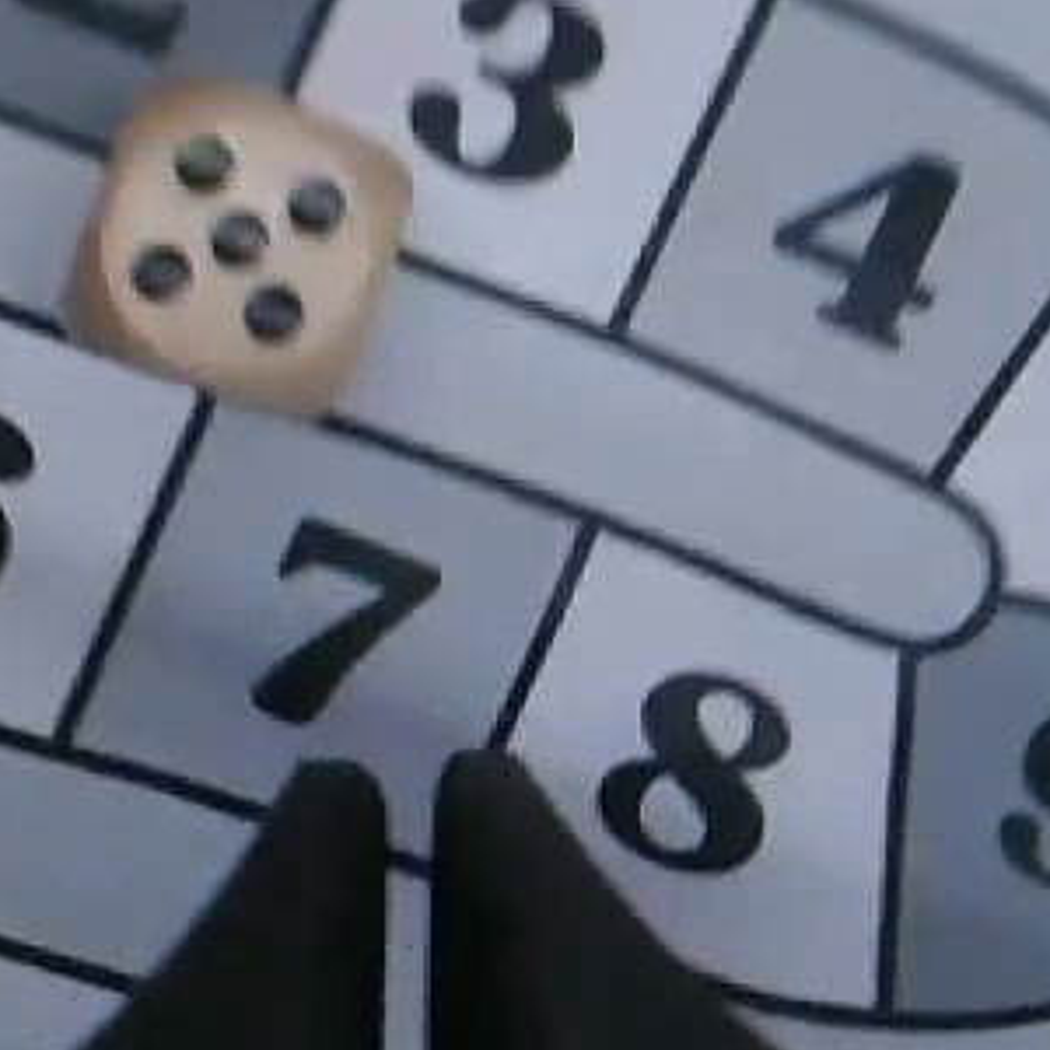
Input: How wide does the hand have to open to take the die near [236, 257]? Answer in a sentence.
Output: I'd say 28 millimetres.
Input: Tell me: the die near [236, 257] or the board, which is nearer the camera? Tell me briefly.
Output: Going with the die.
